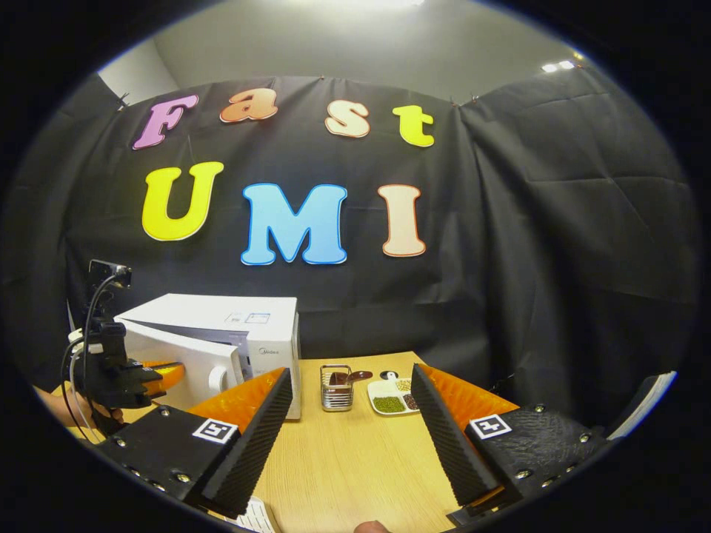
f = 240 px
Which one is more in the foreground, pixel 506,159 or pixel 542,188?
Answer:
pixel 542,188
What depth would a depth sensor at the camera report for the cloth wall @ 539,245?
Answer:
66.4cm
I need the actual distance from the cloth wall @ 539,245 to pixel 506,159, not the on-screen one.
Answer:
42.0cm
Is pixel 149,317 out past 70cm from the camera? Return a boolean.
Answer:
false
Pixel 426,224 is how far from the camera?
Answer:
85.7cm
